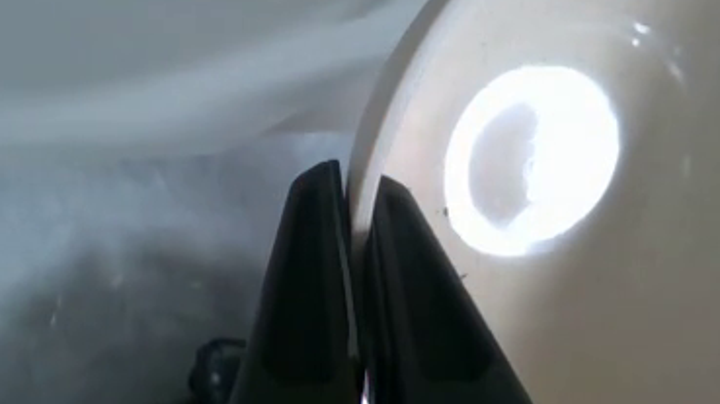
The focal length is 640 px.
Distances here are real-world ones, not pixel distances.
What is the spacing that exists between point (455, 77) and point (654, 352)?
9.2cm

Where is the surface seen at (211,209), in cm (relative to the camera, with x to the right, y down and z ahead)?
(-18.0, 0.9, 76.0)

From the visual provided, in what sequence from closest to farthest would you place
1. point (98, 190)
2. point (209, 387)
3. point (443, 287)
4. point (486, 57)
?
point (443, 287) → point (486, 57) → point (209, 387) → point (98, 190)

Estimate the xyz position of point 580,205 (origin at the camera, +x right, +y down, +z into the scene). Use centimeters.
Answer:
(5.9, 0.1, 17.8)

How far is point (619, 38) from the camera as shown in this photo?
0.520ft

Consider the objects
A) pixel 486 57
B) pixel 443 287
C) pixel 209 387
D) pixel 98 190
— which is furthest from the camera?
pixel 98 190

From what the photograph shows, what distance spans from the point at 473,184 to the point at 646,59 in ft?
0.170

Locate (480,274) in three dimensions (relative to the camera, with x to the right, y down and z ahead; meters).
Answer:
(0.032, 0.019, 0.172)

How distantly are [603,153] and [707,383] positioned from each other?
63 mm

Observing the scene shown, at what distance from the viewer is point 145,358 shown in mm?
710

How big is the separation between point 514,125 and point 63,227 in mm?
631

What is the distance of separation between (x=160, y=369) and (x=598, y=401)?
0.639m

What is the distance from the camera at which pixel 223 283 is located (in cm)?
76.1

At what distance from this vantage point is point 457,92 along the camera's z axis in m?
0.147

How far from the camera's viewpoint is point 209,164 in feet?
2.489

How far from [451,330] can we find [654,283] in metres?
0.112

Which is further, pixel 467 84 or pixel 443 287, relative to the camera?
pixel 467 84

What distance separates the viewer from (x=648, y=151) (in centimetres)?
17.5

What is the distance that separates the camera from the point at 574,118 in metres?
0.168

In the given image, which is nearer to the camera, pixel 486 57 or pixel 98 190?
pixel 486 57

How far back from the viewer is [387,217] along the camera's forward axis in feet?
0.333

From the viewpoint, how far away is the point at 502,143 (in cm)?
16.3

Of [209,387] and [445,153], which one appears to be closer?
[445,153]
